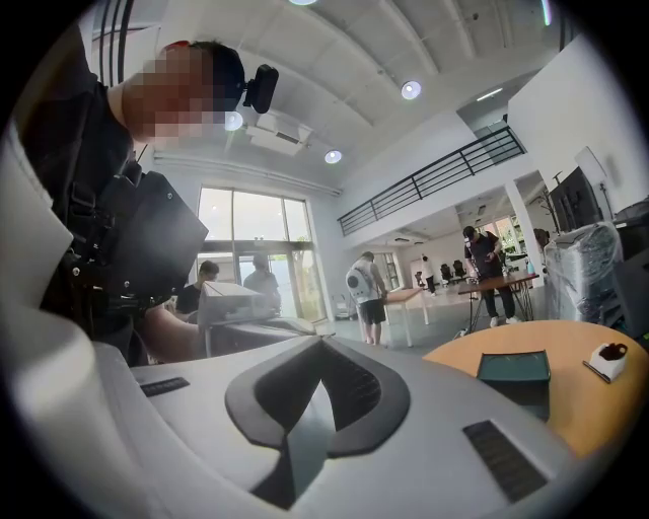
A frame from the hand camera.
[INFO] the point at 302,191 to the point at 434,159 depth separation: 229 cm.
[INFO] camera range to the point at 346,335: 370 cm.
[INFO] point-to-point distance the point at 379,229–the point at 302,191: 342 cm.
[INFO] the point at 344,330 depth estimate: 407 cm.
